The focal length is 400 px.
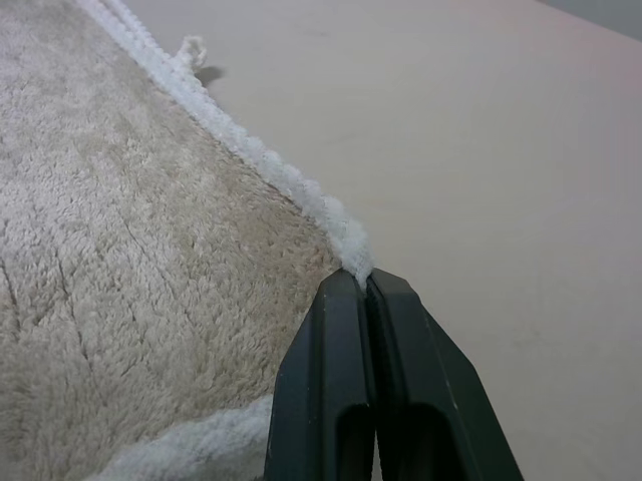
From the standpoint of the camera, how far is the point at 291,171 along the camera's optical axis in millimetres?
112

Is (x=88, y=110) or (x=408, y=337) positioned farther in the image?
(x=88, y=110)

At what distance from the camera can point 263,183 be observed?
0.116 metres

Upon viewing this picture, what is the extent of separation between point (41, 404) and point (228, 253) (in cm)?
5.1

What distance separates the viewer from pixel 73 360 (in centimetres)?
8.5

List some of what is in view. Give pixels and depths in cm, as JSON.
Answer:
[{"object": "towel", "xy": [150, 250], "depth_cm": 10.4}]

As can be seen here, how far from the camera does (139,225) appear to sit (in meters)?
0.110

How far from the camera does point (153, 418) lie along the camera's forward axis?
0.077m

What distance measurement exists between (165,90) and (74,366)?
0.115 metres

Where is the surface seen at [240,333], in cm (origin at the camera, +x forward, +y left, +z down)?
(9.0, 1.7, 2.1)

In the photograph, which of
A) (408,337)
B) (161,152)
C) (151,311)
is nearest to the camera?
(408,337)

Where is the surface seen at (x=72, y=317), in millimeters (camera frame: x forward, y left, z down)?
(92, 57, 17)

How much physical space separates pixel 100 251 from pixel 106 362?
32 mm

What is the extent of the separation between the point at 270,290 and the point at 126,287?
0.116 feet

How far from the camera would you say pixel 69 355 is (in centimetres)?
8.6

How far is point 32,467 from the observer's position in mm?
75

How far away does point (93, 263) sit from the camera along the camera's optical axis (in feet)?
0.332

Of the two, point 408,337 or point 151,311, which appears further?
point 151,311
